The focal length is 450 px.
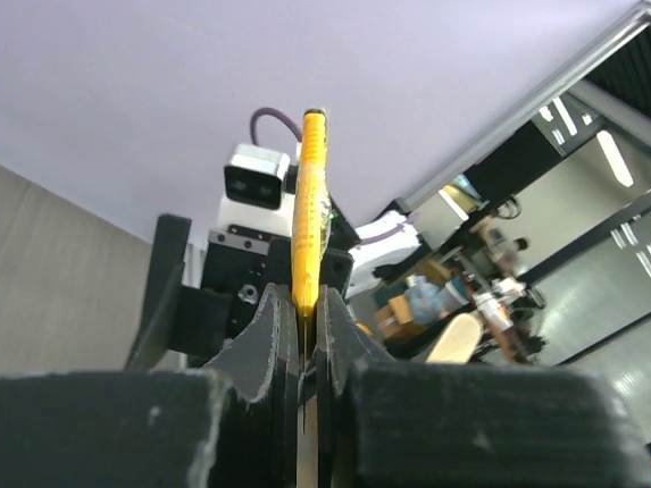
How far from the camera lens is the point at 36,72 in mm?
631

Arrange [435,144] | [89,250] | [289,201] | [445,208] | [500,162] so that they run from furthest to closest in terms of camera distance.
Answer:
[445,208] → [500,162] → [435,144] → [89,250] → [289,201]

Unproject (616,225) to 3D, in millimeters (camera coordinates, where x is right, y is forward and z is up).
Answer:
(2267, 3499, 147)

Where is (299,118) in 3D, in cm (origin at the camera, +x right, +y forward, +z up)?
(-4.6, 77.6, 22.0)

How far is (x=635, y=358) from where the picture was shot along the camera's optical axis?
10.240 feet

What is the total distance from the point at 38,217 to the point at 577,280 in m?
3.718

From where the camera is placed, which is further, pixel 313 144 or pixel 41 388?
pixel 313 144

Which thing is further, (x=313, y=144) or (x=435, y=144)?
(x=435, y=144)

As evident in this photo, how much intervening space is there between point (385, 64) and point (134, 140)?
44.0 cm

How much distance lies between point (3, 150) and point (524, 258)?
12.411 feet

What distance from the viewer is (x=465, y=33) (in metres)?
0.740

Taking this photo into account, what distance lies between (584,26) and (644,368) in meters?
3.117

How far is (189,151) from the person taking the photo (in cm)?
77.2

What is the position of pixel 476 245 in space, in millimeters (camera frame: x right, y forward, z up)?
(1355, 4033, -14)

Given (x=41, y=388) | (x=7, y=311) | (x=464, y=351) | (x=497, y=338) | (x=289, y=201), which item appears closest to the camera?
(x=41, y=388)

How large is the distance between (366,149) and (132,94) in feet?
1.379

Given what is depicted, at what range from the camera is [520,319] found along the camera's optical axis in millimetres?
3158

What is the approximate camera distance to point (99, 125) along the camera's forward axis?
0.704m

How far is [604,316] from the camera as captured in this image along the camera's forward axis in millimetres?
3292

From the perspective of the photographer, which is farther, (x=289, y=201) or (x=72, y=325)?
(x=72, y=325)

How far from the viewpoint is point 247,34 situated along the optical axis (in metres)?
0.663

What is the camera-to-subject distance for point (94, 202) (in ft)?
2.570
